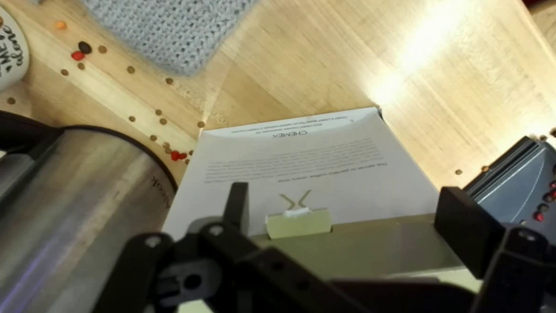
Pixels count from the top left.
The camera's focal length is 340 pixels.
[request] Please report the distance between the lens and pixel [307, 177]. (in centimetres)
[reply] approximately 21.6 centimetres
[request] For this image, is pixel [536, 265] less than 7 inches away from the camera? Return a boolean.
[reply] true
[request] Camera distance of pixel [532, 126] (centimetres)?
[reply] approximately 31.3 centimetres
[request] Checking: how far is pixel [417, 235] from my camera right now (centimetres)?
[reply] approximately 15.6 centimetres
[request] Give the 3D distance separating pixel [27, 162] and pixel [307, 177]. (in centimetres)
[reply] approximately 20.7 centimetres
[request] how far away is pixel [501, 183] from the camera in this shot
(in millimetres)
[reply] approximately 335 millimetres
